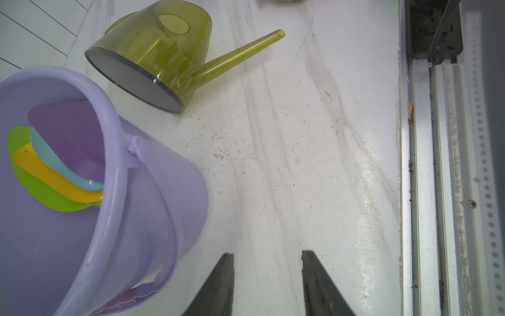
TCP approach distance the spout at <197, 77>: 0.216 m
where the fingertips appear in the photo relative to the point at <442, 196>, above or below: below
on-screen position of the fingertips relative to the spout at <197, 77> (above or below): below
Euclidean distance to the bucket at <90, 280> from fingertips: 0.097 m
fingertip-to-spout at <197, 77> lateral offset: 0.092 m left
